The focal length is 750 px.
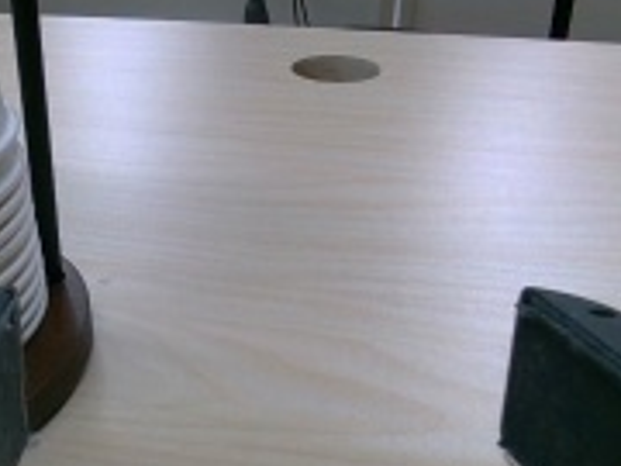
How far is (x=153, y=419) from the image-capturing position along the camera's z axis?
18.2 cm

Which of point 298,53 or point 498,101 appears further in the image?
point 298,53

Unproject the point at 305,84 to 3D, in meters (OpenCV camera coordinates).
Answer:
(-0.005, -0.077, 0.406)

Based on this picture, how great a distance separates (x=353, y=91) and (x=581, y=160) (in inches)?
4.71

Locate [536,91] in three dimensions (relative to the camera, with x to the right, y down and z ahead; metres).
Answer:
(0.112, -0.071, 0.409)

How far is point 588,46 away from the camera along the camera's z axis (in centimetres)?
48.3

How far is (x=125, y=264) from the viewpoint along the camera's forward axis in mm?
243

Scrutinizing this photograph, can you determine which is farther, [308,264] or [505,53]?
[505,53]

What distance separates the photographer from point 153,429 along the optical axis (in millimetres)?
178

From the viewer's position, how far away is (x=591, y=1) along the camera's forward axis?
1.494m

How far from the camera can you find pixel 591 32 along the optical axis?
152.1 centimetres

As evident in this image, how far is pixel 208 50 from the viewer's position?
459 mm

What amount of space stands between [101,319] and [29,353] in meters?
0.035

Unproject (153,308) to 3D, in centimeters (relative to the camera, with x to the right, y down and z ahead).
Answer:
(-4.8, 2.3, 22.2)

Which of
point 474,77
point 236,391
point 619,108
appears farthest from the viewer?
point 474,77

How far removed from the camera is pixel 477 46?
0.478 metres

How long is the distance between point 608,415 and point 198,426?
11.6cm

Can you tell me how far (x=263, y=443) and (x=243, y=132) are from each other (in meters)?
0.194

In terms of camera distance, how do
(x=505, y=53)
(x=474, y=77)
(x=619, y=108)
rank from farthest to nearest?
1. (x=505, y=53)
2. (x=474, y=77)
3. (x=619, y=108)

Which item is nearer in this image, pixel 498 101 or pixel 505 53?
pixel 498 101

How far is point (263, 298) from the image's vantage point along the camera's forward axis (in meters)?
0.231

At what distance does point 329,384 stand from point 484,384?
0.133ft

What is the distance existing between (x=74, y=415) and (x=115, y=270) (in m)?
0.068
